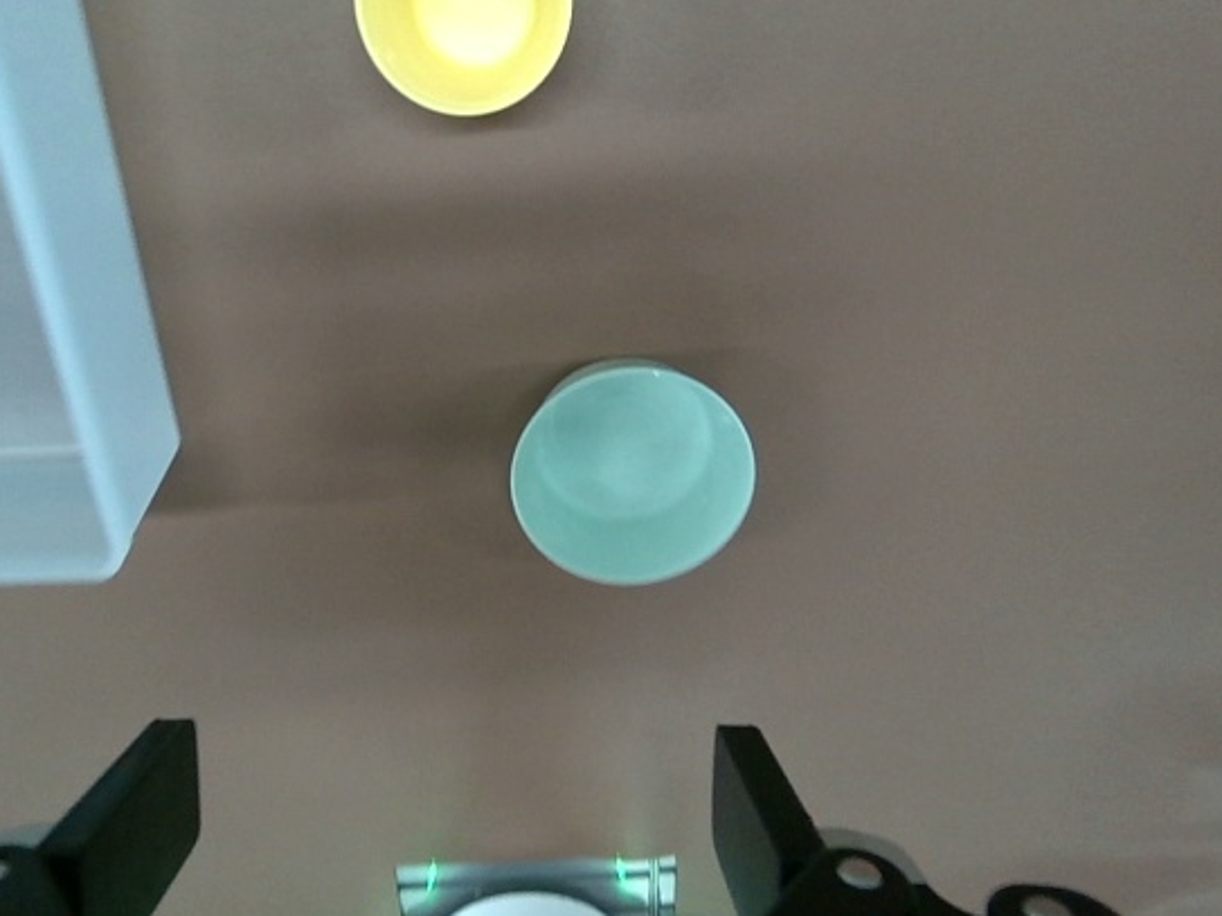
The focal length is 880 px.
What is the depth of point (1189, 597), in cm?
51.5
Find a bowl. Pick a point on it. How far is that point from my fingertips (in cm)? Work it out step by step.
Where the fingertips would meet: at (460, 737), depth: about 16.4 cm
Bowl: at (631, 478), depth: about 47.9 cm
Forward = object depth - fingertip depth = 47.9 - 16.4 = 31.5 cm
Right of the fingertips: about 7.4 cm
Down from the fingertips: about -2.4 cm
Distance = sqrt(forward^2 + right^2 + down^2) = sqrt(31.5^2 + 7.4^2 + (-2.4)^2) = 32.4 cm
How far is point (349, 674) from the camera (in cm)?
53.5
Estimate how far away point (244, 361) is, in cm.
45.0
